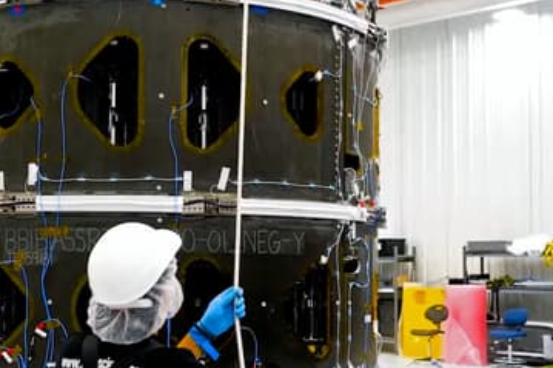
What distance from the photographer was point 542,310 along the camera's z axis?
12.8 meters

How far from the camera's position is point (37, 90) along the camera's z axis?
337 centimetres

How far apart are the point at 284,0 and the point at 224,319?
1.34 metres

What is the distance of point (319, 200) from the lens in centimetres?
361

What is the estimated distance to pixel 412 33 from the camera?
1427cm

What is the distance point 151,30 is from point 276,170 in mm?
715

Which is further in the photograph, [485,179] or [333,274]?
[485,179]

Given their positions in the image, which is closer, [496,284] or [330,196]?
[330,196]

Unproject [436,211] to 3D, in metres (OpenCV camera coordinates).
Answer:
(2.41, 0.43, 13.82)

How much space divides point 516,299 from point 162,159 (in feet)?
34.3

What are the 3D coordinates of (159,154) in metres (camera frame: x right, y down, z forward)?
(-0.44, -0.11, 3.35)

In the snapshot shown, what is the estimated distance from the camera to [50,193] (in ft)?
10.9

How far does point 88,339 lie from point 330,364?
1591 mm

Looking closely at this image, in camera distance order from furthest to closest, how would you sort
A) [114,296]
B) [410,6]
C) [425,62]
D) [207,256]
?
[425,62], [410,6], [207,256], [114,296]

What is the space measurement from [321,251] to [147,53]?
3.42ft

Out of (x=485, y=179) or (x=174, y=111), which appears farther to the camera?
(x=485, y=179)

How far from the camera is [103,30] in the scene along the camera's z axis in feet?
11.0

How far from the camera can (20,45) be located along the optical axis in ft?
11.2

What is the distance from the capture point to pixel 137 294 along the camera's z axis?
217cm

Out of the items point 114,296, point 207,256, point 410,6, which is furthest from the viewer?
point 410,6

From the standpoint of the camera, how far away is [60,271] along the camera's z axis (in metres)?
3.33

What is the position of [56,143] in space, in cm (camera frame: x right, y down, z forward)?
(-83, -15, 335)

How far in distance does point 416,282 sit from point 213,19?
1073 cm
